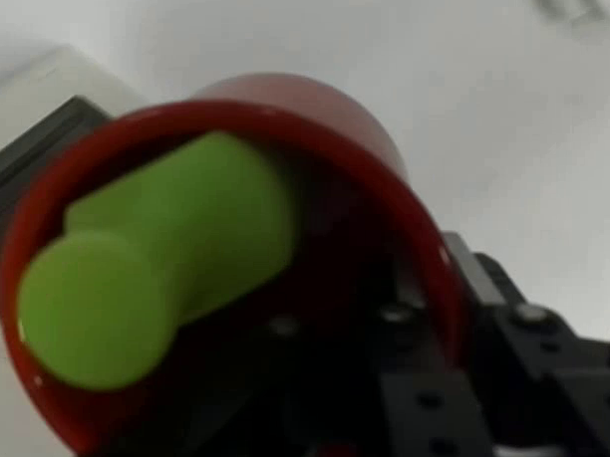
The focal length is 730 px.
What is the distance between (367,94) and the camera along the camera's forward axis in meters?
0.503

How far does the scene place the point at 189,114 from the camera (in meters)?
0.138

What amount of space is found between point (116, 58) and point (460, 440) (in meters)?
0.490

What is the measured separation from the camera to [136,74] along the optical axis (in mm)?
533

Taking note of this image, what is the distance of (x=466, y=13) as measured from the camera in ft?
1.523

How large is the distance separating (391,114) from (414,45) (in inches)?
1.97

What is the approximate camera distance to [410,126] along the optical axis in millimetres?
508

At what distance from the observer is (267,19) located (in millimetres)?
493

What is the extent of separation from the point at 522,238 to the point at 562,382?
1.447 feet

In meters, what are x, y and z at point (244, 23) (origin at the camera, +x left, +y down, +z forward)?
(0.042, -0.141, 0.498)

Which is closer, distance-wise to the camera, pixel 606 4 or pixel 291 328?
pixel 291 328

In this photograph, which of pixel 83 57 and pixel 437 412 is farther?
pixel 83 57

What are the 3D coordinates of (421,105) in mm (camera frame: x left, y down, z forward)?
(-79, -85, 498)

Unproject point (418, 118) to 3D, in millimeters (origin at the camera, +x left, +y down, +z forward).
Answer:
(-78, -76, 504)

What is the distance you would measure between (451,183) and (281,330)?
0.416 meters

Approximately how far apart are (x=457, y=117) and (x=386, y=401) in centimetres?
42.1

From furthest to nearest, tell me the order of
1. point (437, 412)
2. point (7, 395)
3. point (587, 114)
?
1. point (587, 114)
2. point (7, 395)
3. point (437, 412)

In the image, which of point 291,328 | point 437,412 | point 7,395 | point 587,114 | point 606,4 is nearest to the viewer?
point 437,412

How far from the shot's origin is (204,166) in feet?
0.443

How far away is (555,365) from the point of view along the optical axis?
0.382 ft

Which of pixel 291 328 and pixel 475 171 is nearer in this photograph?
pixel 291 328

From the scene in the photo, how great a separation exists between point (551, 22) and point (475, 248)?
0.169 m

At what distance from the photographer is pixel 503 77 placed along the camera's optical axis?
478mm
